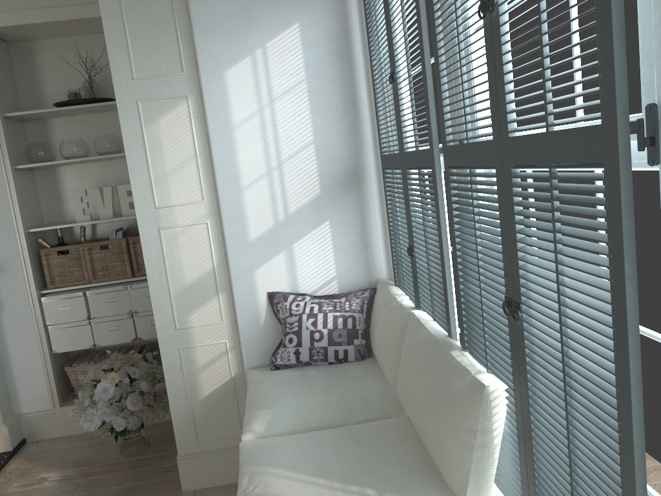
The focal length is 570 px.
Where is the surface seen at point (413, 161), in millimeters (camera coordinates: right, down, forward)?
(297, -311, 2047)

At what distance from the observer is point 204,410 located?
9.59 ft

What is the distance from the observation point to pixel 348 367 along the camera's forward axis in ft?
8.59

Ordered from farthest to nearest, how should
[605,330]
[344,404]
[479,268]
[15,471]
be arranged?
[15,471] > [344,404] > [479,268] > [605,330]

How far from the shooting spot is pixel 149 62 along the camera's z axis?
8.77ft

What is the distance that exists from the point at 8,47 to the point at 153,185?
2.00m

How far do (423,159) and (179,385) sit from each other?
1.75 m

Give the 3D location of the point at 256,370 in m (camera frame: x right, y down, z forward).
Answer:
(-0.36, 0.60, 2.79)

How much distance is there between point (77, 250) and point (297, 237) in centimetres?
178

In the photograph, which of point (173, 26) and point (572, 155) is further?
point (173, 26)

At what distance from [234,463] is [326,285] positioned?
3.45 feet

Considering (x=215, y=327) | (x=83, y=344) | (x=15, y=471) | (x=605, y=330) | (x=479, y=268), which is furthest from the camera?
(x=83, y=344)

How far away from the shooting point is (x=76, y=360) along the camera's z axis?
404cm

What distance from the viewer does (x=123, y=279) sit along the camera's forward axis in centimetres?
380

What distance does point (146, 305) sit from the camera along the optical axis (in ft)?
12.3

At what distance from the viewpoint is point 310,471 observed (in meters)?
1.77

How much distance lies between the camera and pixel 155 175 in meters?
2.74

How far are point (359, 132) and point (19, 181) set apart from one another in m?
2.36

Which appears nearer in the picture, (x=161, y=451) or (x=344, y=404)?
(x=344, y=404)

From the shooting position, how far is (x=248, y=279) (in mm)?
2819

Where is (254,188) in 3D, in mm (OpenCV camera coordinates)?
(-369, -285, 2764)

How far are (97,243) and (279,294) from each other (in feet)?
5.23

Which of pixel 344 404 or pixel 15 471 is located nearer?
pixel 344 404
